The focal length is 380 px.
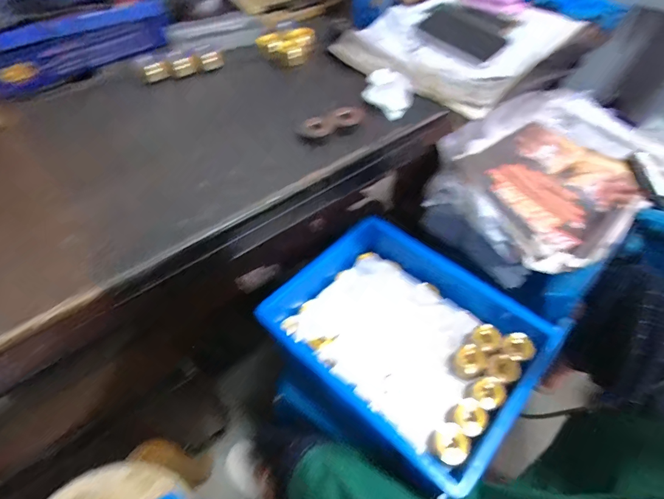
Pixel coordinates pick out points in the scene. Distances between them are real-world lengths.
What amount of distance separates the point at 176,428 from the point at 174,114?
2.148 feet

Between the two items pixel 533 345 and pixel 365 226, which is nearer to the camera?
pixel 533 345

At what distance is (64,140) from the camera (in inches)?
20.53

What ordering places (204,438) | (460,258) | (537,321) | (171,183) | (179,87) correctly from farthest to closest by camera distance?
1. (204,438)
2. (460,258)
3. (179,87)
4. (537,321)
5. (171,183)

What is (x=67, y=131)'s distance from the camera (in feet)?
1.73

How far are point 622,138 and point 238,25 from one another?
2.404ft

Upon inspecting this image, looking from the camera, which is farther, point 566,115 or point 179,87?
point 566,115

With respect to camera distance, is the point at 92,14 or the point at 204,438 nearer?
the point at 92,14

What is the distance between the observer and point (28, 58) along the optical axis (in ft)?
1.72

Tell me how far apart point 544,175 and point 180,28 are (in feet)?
2.28

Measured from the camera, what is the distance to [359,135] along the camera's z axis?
48.6 centimetres

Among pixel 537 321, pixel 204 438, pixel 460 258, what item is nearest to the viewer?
pixel 537 321

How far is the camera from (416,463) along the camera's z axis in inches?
16.39

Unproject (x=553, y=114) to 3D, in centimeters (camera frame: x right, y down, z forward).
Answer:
(44.4, -27.2, 75.3)

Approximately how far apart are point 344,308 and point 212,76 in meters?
0.42

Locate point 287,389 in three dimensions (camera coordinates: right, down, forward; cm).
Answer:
(-7.0, 22.2, 59.4)

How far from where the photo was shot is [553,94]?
2.560 ft

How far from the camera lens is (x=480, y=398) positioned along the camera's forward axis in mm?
495

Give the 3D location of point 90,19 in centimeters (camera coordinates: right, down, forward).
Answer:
(-35.6, -33.9, 55.2)

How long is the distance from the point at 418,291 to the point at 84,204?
0.47m

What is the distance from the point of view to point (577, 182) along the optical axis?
667mm

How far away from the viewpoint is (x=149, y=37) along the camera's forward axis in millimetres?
607

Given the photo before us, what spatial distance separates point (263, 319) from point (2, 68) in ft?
1.62
